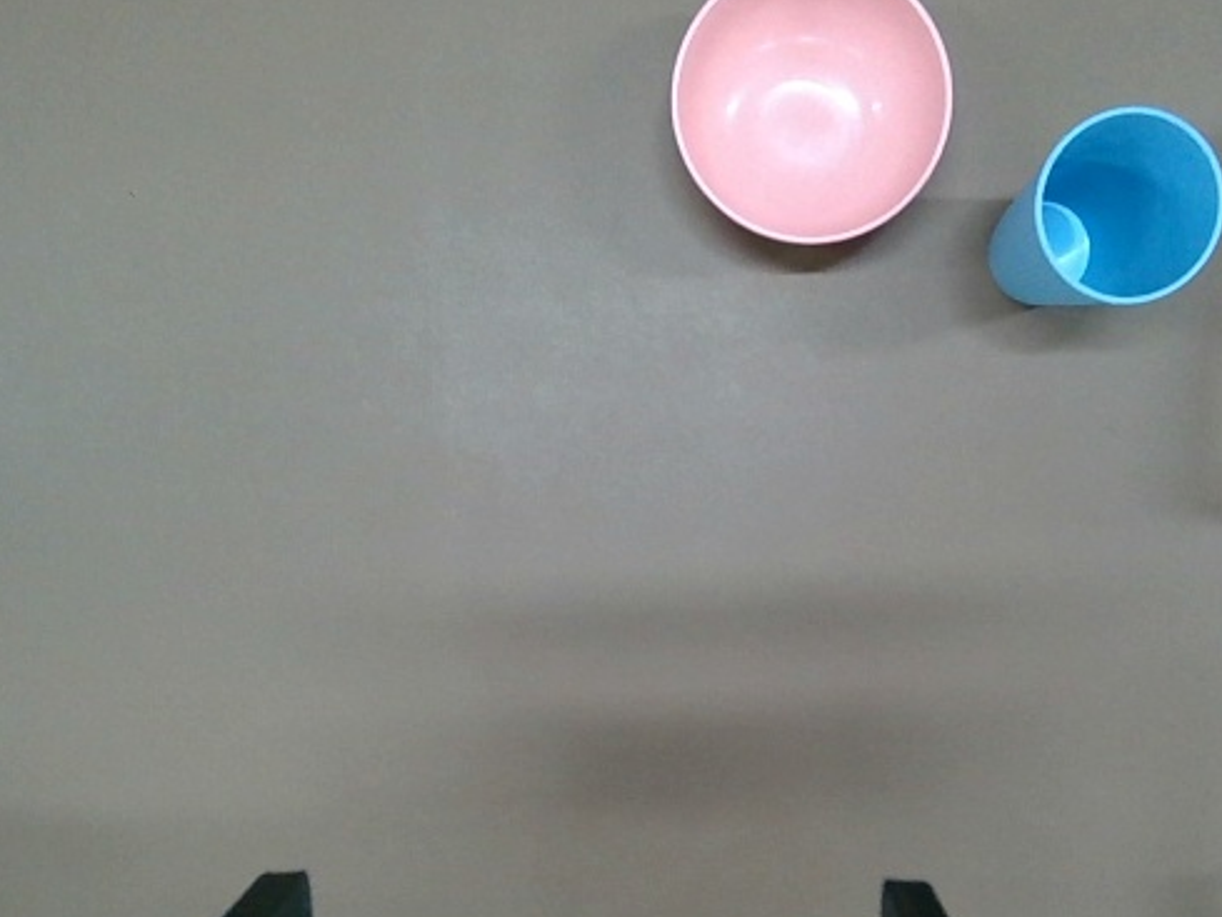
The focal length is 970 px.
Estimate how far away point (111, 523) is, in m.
0.539
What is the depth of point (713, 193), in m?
0.471
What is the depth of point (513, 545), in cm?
54.0
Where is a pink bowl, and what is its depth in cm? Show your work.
Position in the image: (815, 68)
Opposite edges: (673, 98), (950, 98)
Size in the image = 950 - 673 = 277 px
True size ≈ 13.4 cm
Depth = focal length × true size / size in the image = 970 × 13.4 / 277 = 46.9 cm
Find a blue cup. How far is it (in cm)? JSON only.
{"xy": [1115, 226], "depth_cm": 48.7}
